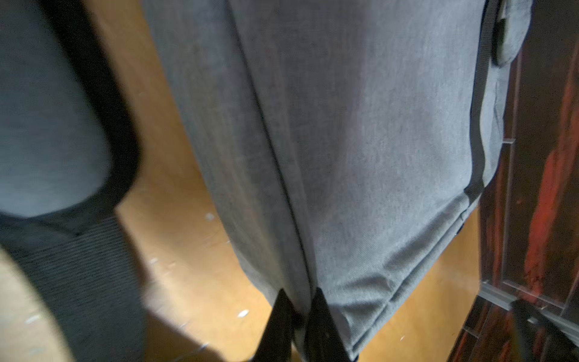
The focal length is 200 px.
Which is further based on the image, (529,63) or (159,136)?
(529,63)

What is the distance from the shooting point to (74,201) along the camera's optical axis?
0.255ft

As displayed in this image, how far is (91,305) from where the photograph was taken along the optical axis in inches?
3.53

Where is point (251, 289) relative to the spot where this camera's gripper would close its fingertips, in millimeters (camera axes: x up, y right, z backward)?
(-20, -29, -46)

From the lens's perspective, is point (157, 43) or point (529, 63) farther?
point (529, 63)

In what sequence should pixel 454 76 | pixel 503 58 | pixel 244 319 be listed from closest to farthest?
pixel 244 319
pixel 454 76
pixel 503 58

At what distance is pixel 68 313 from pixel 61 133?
71 mm

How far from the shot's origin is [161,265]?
10.4cm

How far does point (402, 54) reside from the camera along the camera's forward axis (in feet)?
0.41

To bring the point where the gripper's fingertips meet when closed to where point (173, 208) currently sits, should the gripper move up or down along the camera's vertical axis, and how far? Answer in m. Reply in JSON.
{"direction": "up", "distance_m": 0.037}

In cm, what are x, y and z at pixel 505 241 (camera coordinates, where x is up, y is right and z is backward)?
(-13.8, 52.3, -49.5)

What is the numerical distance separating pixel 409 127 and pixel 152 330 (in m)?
0.19

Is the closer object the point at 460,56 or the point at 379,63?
the point at 379,63

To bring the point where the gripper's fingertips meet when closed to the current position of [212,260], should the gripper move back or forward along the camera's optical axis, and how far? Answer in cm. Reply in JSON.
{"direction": "forward", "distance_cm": 2.5}

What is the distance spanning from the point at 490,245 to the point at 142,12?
30.46 inches

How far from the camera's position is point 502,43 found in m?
0.18

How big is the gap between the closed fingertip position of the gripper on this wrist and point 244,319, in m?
0.07

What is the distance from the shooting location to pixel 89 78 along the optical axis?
7.6cm

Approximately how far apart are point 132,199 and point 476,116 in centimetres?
27.4

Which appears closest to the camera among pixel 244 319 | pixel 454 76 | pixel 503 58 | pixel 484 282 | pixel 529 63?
pixel 244 319

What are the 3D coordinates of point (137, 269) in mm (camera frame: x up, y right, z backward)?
(-40, -75, -98)

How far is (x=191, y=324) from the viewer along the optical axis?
0.12m

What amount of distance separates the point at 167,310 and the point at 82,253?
5.0cm

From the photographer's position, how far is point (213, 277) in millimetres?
122

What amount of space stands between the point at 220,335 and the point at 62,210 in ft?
0.36

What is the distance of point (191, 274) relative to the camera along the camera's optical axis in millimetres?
114

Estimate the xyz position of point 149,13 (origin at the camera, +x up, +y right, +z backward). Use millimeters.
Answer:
(63, -57, -80)
